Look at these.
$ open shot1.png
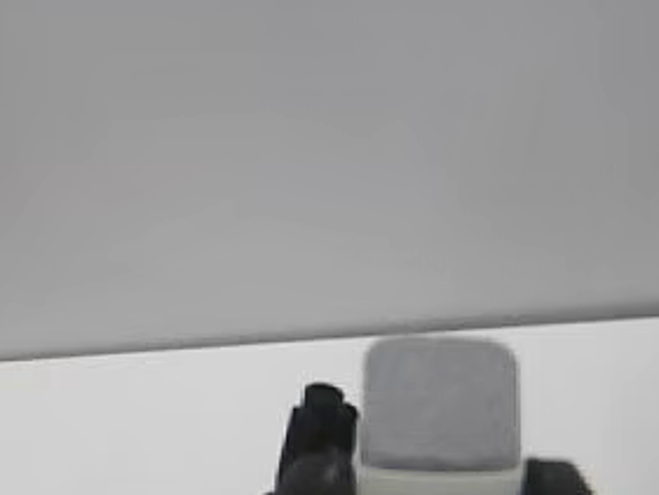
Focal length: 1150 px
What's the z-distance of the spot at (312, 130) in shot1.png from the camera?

29.0 centimeters

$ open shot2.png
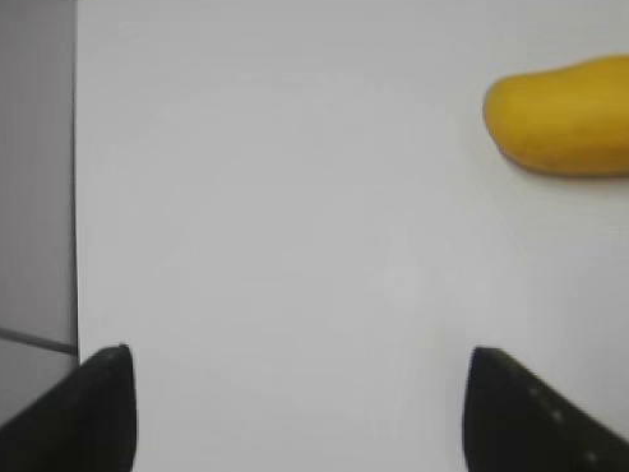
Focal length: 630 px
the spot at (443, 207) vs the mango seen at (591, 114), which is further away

the spot at (443, 207)

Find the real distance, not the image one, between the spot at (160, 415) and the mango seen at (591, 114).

31.9 centimeters

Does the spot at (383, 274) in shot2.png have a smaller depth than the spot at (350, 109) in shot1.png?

no

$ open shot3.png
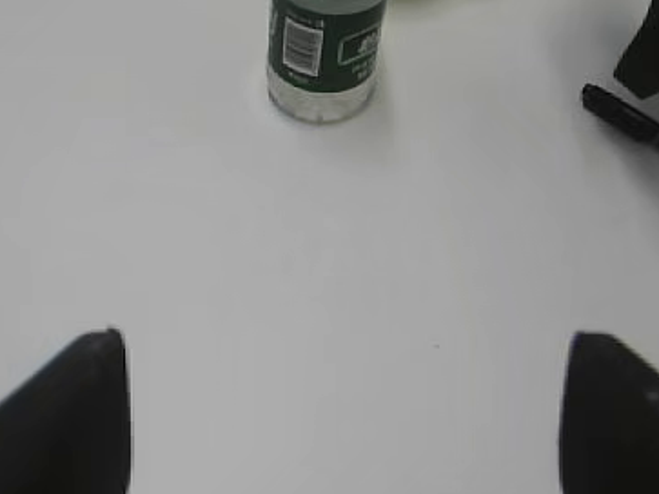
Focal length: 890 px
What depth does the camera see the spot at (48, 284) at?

40.5 centimeters

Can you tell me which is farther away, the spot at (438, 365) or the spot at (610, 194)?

the spot at (610, 194)

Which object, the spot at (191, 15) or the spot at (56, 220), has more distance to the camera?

the spot at (191, 15)

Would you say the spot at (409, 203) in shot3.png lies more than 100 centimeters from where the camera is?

no

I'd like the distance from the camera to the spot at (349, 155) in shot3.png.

46.6 centimeters

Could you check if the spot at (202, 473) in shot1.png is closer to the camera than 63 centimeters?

yes

